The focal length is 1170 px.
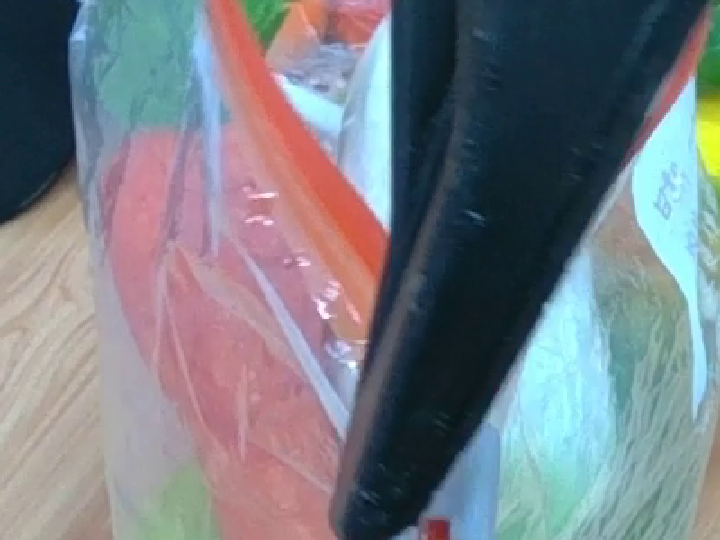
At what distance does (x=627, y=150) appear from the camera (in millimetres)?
72

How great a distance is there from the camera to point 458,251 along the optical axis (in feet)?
0.252

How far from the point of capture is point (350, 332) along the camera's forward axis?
0.486 ft

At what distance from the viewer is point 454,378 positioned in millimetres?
83

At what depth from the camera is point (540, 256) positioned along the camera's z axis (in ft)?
0.251

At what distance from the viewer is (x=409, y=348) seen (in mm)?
82
